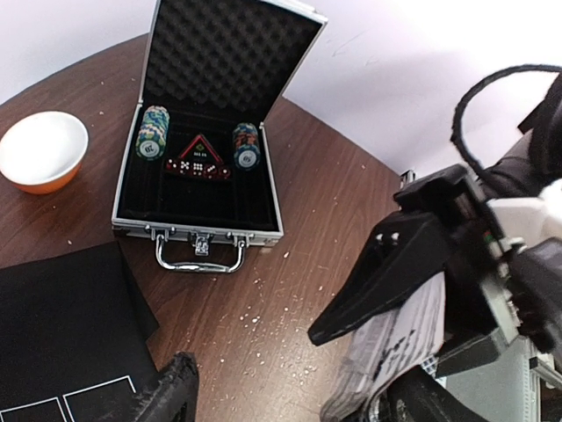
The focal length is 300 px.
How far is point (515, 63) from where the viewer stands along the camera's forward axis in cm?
43.9

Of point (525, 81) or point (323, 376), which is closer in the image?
point (323, 376)

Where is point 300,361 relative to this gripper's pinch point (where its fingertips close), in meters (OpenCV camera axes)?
(0.012, 0.113, 0.224)

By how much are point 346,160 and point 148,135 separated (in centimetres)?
38.9

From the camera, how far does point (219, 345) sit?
289 millimetres

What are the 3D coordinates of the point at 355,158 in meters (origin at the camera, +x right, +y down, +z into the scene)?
(0.140, -0.129, 0.609)

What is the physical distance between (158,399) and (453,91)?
2.290 feet

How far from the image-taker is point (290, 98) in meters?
0.675

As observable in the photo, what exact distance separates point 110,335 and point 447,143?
2.393 feet

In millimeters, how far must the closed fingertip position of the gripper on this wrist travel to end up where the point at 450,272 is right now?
86

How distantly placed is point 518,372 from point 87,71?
110.6 centimetres

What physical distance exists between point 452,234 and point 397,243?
0.027 meters

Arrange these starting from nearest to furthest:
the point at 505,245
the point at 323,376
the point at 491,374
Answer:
the point at 505,245 → the point at 323,376 → the point at 491,374

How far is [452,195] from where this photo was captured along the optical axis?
11.9 cm

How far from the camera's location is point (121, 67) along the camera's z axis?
448mm

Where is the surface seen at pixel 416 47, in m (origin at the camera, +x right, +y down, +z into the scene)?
(0.263, -0.356, 0.502)

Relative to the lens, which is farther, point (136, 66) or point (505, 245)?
point (136, 66)

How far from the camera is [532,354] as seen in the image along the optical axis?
55.4 centimetres

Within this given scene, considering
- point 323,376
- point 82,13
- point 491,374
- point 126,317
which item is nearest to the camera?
point 126,317

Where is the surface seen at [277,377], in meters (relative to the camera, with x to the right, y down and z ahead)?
(-0.014, 0.174, 0.295)

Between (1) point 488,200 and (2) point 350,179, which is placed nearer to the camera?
(1) point 488,200

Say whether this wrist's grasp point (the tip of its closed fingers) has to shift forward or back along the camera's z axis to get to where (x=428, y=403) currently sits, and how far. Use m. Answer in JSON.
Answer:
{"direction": "back", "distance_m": 0.035}

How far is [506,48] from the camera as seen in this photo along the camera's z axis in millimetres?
427

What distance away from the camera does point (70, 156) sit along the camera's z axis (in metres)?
0.287

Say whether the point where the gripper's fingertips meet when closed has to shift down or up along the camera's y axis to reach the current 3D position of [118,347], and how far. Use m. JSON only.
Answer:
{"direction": "down", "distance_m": 0.062}

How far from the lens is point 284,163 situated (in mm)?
496

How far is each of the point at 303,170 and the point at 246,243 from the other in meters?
0.211
